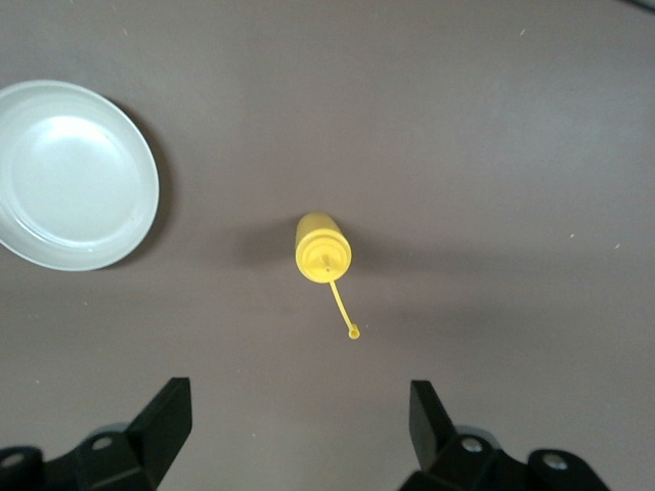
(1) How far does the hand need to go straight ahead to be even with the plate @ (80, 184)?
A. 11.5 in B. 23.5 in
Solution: A. 11.5 in
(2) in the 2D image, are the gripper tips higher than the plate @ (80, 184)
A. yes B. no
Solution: B. no
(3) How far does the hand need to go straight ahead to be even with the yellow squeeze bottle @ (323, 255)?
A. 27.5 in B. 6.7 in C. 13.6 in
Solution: B. 6.7 in
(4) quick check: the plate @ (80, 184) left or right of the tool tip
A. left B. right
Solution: A. left
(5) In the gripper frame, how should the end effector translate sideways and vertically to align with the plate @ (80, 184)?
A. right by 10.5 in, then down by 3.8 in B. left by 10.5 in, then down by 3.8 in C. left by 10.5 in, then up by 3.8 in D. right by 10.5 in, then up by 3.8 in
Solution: C. left by 10.5 in, then up by 3.8 in
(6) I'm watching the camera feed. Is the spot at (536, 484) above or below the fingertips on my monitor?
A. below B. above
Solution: A. below
